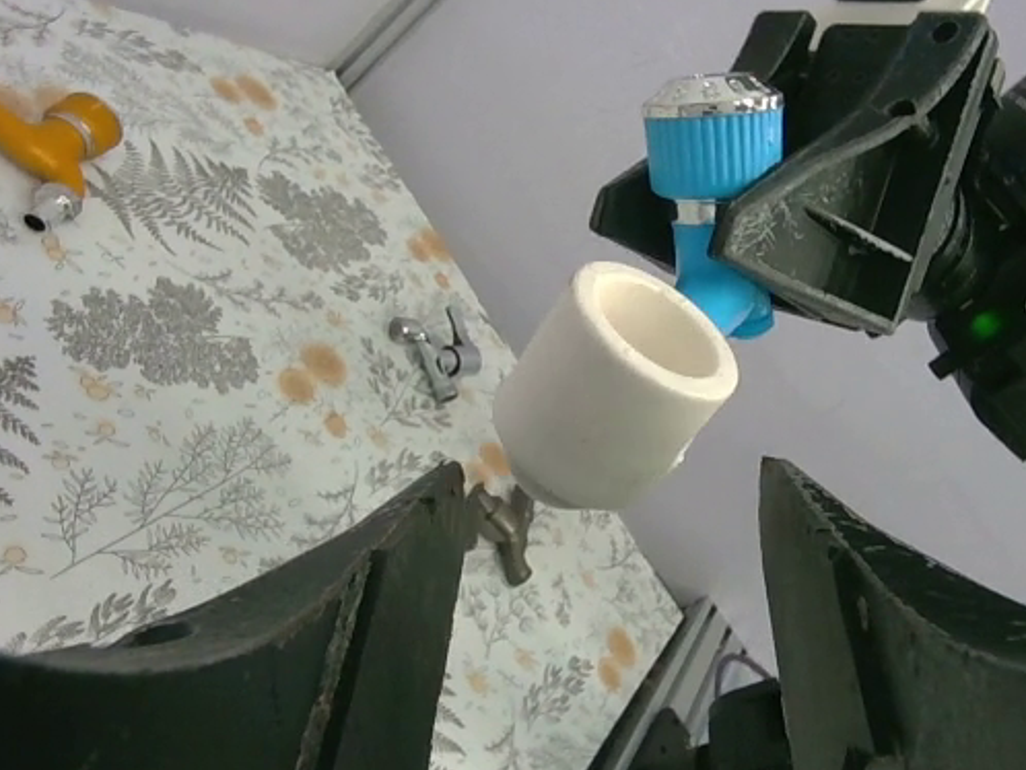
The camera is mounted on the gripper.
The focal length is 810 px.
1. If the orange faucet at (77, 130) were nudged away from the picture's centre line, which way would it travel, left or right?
left
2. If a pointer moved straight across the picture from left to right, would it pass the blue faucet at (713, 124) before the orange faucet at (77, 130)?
no
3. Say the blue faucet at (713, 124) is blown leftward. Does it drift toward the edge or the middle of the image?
the middle
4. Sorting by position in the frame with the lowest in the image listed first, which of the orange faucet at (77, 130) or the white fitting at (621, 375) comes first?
the white fitting
